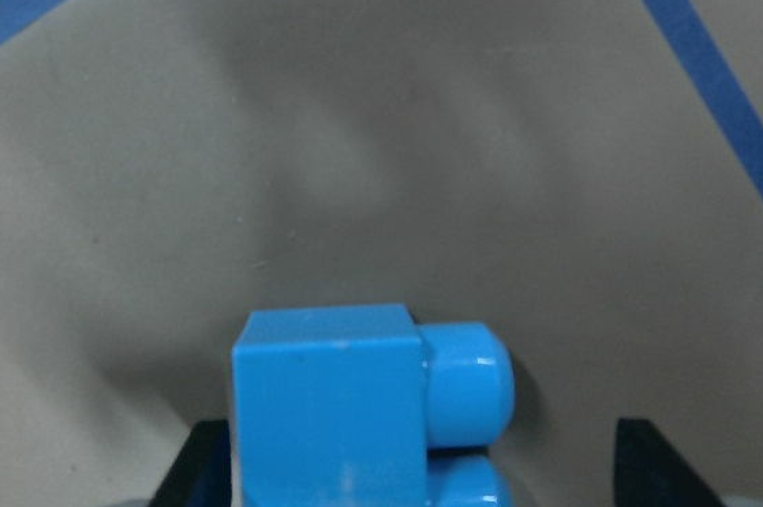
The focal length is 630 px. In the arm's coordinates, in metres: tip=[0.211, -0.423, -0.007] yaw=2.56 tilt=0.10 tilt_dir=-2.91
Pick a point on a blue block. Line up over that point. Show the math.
Blue block: at (348, 393)
Spot straight below the gripper: (426, 432)
Error right in the image ≈ -0.019 m
Error up in the image ≈ 0.022 m
Image right, in the arm's axes = (cos(yaw), sin(yaw)) = (cos(2.56), sin(2.56)) = (-0.836, 0.549)
Image up, in the arm's axes = (-sin(yaw), cos(yaw)) = (-0.549, -0.836)
Move = error right × image right + error up × image up = -0.019 × (-0.836, 0.549) + 0.022 × (-0.549, -0.836) = (0.004, -0.029) m
New position = tip + move = (0.211, -0.423) + (0.004, -0.029) = (0.215, -0.452) m
Length of the move = √(0.004² + (-0.029)²) = 0.029 m
Lined up before the move (within 0.02 m)? 0.029 ≥ 0.02, so no
